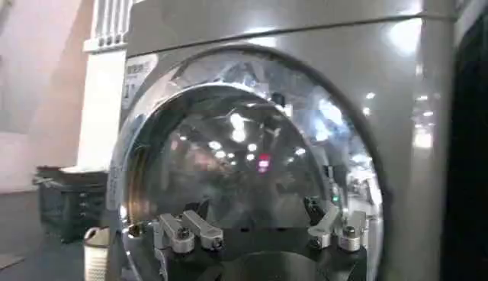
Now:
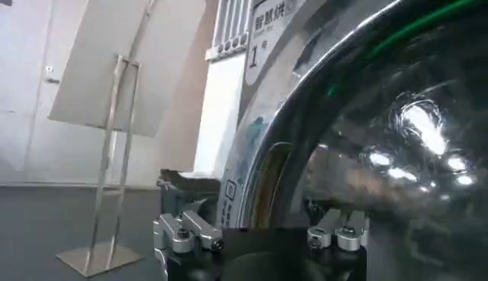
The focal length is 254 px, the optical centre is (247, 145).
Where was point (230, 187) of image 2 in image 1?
[116, 172]
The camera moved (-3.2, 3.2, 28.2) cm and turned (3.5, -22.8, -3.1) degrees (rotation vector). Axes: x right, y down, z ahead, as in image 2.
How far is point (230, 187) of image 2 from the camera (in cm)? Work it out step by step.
Match in image 1: (116, 172)
Lens distortion: small
Corrected for the turn = (116, 172) rotated by (-3.5, 22.8, 3.1) degrees = (225, 180)
Shift in y = 180 − 187 = -7 px, too small to triangulate
Depth ≈ 28.2 cm
